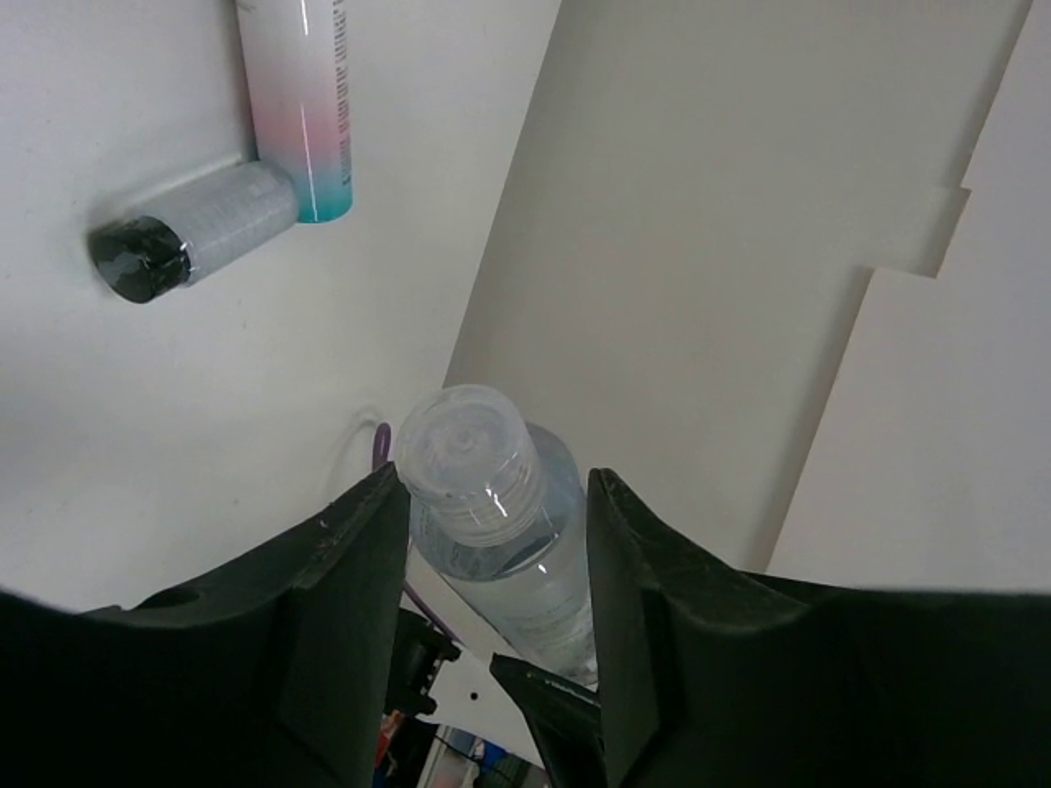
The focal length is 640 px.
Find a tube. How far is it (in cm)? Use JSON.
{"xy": [293, 40], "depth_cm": 26.3}
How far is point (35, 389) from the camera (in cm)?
24.8
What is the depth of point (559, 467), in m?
0.155
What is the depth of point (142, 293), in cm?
24.9
